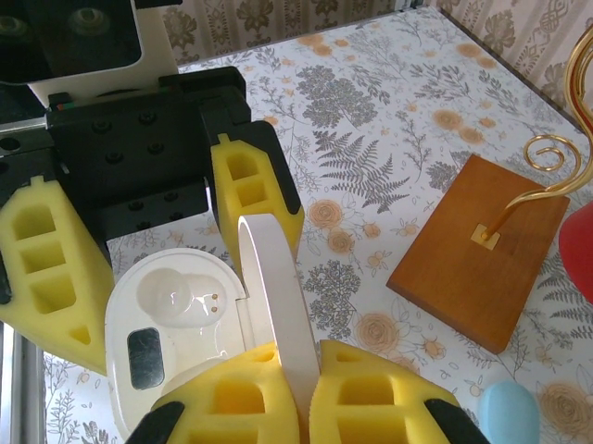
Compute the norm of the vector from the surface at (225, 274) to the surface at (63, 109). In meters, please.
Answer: From the surface at (225, 274) to the surface at (63, 109) it is 0.083 meters.
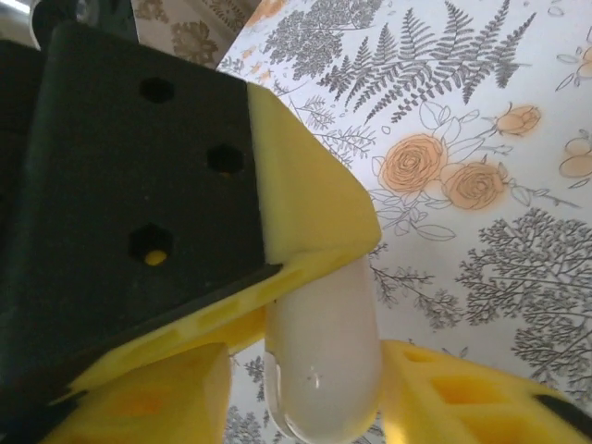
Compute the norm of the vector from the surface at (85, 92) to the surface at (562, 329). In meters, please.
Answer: From the surface at (85, 92) to the surface at (562, 329) it is 0.169 meters.
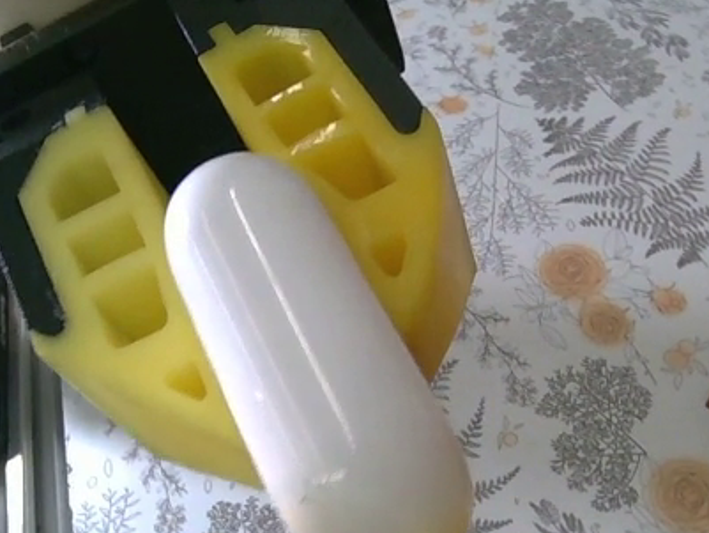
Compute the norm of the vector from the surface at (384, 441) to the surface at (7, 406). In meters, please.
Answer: From the surface at (384, 441) to the surface at (7, 406) it is 0.429 meters.
